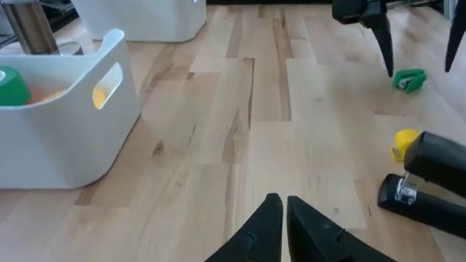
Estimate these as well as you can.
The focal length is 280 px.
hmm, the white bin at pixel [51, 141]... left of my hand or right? left
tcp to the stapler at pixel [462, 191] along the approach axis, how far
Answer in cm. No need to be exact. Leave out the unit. 6
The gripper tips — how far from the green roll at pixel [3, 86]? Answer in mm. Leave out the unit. 285
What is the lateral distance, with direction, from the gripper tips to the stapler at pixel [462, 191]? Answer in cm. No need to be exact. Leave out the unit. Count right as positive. 12
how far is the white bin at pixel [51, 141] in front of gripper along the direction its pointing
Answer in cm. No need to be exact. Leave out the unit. 8
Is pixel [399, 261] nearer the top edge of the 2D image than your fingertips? no
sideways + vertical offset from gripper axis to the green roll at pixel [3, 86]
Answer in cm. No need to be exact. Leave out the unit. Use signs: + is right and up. [-24, 3]
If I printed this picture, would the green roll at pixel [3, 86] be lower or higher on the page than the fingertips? higher
